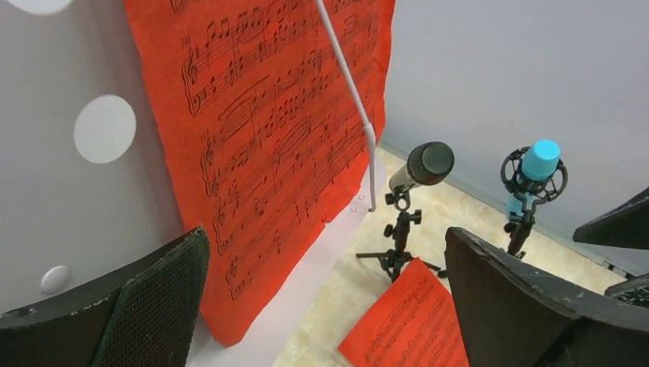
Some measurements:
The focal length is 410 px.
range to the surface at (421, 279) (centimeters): 69.9
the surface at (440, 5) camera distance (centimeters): 76.0
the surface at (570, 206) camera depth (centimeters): 80.7
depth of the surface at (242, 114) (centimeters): 16.8
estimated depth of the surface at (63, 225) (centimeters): 11.2
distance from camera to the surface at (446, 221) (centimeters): 84.5
